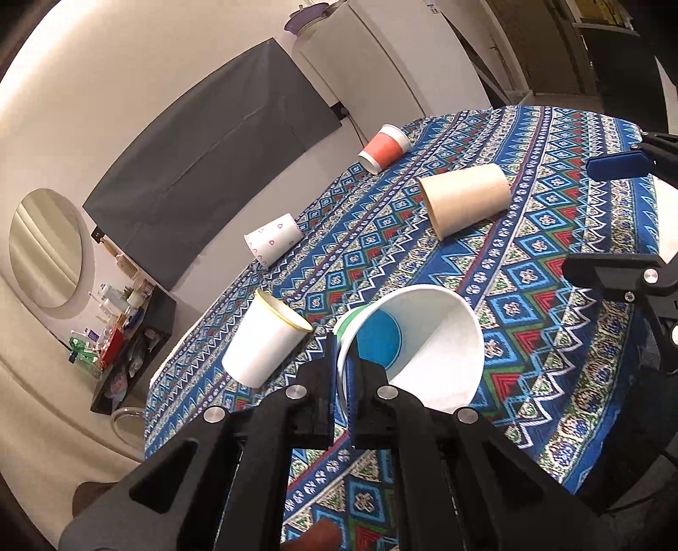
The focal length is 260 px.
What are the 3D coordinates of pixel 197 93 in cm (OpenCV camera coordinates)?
(-59.7, -77.0, 78.3)

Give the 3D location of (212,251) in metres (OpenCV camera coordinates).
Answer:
(-0.551, -0.109, 1.048)

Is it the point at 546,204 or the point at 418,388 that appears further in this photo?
the point at 546,204

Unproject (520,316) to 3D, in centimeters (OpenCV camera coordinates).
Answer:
(13.5, 3.0, 15.8)

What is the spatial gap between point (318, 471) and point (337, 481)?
2.0cm

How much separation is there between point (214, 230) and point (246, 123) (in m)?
0.486

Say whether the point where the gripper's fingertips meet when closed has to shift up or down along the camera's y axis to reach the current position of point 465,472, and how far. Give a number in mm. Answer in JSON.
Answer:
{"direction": "down", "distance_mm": 16}

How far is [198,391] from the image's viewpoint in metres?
0.335

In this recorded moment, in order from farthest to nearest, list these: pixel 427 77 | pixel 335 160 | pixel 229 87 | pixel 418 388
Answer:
pixel 335 160
pixel 229 87
pixel 427 77
pixel 418 388

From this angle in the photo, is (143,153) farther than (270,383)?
Yes

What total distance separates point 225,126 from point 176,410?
3.425 feet

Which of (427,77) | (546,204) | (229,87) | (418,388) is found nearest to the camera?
(418,388)

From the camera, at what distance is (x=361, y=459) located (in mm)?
157

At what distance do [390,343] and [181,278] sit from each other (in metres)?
1.132

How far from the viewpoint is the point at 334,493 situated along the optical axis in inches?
5.71

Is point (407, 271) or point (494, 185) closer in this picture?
point (494, 185)

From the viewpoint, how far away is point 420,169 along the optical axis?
1.294 feet

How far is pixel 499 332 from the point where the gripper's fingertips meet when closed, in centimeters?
12.3

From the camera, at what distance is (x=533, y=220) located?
0.658ft

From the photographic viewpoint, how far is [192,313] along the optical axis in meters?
1.086

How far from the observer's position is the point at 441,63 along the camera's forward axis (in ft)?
2.315

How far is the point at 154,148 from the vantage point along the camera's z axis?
78.4cm

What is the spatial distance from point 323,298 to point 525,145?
368 millimetres

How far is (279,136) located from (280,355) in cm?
105.8

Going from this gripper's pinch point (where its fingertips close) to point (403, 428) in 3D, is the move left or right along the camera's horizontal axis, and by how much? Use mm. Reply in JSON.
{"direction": "right", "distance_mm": 18}

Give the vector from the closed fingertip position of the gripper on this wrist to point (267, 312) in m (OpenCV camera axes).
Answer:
(-0.067, -0.001, 0.108)

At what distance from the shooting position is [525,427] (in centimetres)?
10.8
